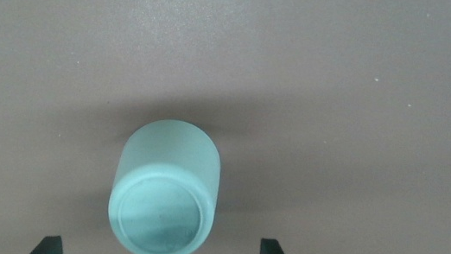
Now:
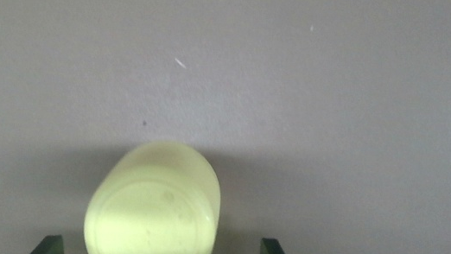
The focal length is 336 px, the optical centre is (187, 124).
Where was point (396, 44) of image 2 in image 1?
out of view
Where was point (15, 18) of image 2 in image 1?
out of view
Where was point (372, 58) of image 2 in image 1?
out of view
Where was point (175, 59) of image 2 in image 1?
out of view
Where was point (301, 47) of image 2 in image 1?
out of view
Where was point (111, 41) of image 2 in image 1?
out of view
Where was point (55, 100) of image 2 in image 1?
out of view
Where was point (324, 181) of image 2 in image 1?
out of view
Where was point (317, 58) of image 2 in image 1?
out of view
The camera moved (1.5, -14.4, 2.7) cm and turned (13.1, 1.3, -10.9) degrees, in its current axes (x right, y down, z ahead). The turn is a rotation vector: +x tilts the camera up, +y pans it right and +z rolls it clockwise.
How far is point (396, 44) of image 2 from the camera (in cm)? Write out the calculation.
Match in image 1: out of view, so can't triangulate
Depth by eye: about 22.4 cm
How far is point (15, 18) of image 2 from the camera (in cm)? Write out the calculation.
Match in image 1: out of view, so can't triangulate
Depth by eye: about 22.7 cm
